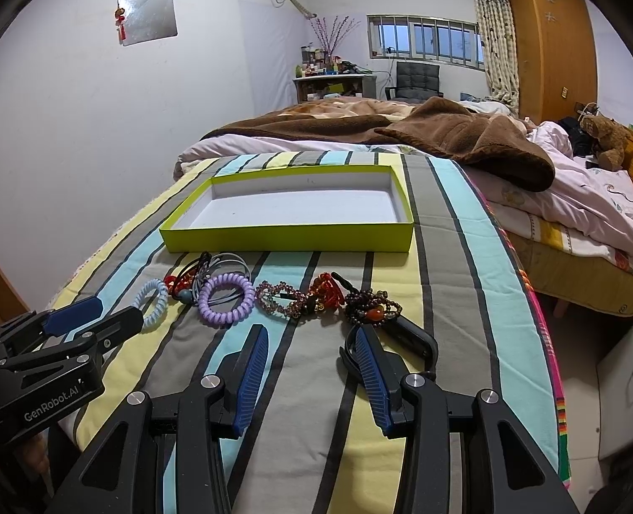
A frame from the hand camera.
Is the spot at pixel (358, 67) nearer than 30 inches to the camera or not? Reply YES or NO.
NO
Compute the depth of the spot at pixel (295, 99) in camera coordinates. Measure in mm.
Maybe 2278 millimetres.
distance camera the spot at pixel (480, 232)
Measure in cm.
Somewhere near 25.4 centimetres.
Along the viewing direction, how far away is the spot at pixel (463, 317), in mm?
About 176 millimetres.
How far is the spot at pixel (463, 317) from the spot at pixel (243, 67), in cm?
Estimated: 218.3 centimetres.
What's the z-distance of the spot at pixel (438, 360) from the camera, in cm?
Roughly 15.4 centimetres.
